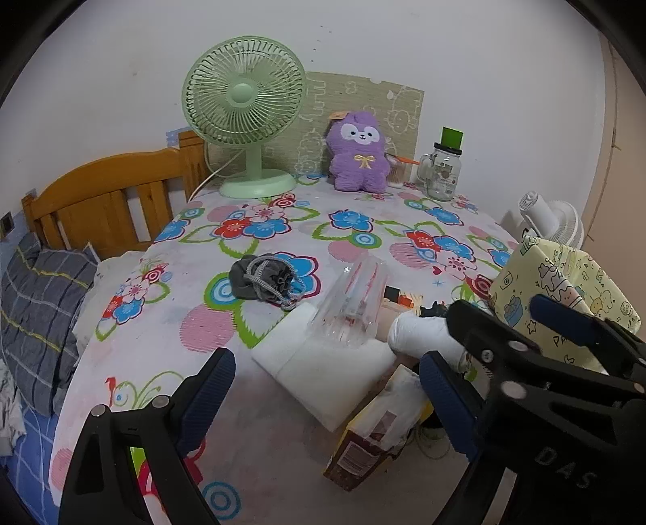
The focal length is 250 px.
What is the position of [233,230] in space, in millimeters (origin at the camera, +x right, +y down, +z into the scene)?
(-138, -77, 352)

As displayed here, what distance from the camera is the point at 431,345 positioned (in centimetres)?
14.4

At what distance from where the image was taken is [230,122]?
32.6cm

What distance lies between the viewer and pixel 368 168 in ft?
1.613

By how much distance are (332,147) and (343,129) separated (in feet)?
0.169

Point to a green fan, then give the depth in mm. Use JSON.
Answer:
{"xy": [246, 121], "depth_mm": 336}

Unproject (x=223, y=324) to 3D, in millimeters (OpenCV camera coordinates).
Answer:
(-94, 40, 214)

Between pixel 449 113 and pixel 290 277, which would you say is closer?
pixel 290 277

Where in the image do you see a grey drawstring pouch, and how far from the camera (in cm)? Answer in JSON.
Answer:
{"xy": [263, 279], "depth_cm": 22.0}

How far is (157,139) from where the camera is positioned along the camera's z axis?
47.3 centimetres

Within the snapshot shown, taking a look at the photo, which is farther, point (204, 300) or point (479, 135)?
point (479, 135)

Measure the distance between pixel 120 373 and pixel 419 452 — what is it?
251mm

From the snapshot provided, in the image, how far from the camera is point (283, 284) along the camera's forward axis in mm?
228

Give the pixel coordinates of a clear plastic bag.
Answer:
(355, 303)

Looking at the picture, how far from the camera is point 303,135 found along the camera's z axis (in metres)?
0.553

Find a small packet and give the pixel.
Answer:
(372, 436)

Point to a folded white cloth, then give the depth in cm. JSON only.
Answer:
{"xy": [323, 364], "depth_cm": 15.7}

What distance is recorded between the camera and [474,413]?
0.063 m

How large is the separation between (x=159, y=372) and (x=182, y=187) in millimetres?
586

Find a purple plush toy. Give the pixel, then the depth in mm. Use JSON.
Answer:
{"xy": [357, 158], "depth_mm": 484}

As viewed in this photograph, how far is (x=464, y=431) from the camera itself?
0.208 feet

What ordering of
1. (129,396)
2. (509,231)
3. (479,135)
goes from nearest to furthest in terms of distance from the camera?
1. (129,396)
2. (479,135)
3. (509,231)

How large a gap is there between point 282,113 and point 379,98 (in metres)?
0.317
